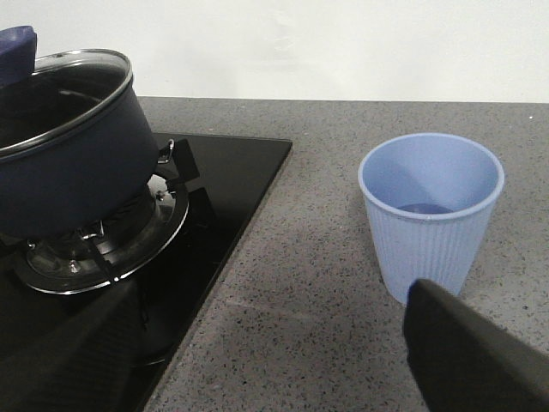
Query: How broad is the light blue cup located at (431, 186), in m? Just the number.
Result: 0.073
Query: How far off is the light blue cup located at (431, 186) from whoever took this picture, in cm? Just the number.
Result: 30.1
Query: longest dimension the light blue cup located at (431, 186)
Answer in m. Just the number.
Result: 0.113
